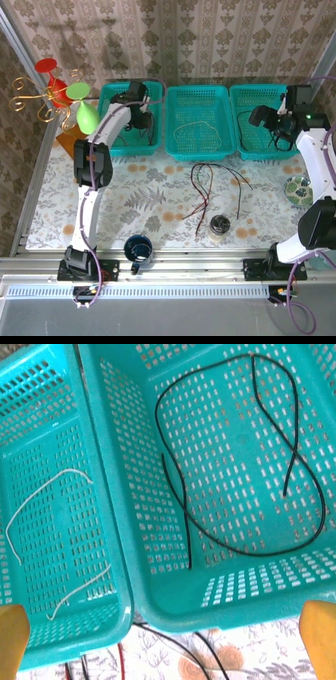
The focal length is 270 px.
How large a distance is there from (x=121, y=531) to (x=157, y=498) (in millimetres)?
74

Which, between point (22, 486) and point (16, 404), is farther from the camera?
point (22, 486)

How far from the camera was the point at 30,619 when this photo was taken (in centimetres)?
38.2

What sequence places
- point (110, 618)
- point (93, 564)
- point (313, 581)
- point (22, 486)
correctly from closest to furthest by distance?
point (313, 581) < point (110, 618) < point (93, 564) < point (22, 486)

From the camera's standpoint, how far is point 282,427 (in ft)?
1.034

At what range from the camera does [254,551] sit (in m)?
0.303

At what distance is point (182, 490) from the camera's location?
1.111ft

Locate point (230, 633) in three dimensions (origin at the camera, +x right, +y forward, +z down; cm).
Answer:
(6.9, 30.0, 13.3)

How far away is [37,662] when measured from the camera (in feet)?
0.825

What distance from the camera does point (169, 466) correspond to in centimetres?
34.7

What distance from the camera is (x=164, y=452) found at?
0.353 metres

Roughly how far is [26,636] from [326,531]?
0.937 feet

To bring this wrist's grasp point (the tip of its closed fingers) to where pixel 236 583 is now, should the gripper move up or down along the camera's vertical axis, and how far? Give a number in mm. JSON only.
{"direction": "down", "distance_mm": 31}

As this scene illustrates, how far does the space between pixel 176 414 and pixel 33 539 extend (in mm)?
277

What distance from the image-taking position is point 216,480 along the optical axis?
33.0 centimetres

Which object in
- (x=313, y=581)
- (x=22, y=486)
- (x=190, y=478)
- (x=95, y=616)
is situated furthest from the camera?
(x=22, y=486)

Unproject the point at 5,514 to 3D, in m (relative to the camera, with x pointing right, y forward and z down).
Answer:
(-0.257, 0.422, 0.004)

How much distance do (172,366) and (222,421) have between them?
4.33 inches

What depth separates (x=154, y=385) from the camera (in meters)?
0.376

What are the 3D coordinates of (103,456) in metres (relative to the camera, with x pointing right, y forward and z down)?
(-0.062, 0.261, -0.053)

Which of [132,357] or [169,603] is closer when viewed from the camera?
[169,603]

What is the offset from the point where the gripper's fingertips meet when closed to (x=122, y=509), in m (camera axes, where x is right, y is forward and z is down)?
(-0.040, 0.153, -0.038)

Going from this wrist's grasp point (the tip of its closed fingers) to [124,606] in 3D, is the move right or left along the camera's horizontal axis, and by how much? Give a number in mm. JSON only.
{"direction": "left", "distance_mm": 36}

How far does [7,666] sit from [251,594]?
0.179 metres

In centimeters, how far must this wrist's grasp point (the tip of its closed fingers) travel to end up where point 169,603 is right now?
14.7

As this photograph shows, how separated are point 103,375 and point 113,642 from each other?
26.9cm

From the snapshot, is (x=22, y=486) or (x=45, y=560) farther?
(x=22, y=486)
